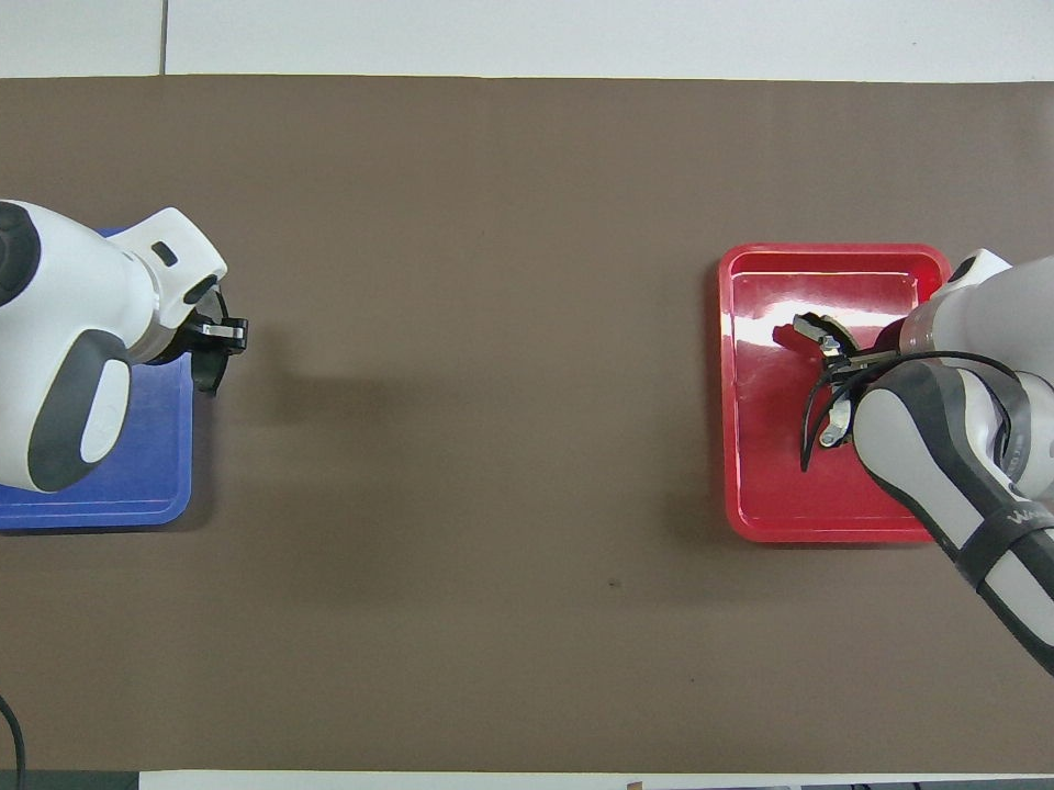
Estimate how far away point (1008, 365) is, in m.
0.556
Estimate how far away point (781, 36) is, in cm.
91.4
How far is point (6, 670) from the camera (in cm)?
81.7
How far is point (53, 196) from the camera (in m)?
0.885
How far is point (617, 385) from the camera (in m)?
0.855
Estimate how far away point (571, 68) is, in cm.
90.8
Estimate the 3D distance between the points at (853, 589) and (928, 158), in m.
0.510
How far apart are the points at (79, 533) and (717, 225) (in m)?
0.808
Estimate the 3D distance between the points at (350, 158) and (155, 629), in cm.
57.7
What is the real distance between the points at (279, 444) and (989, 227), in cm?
86.3
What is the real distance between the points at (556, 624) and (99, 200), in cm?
71.8
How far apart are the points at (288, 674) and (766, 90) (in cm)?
86.9
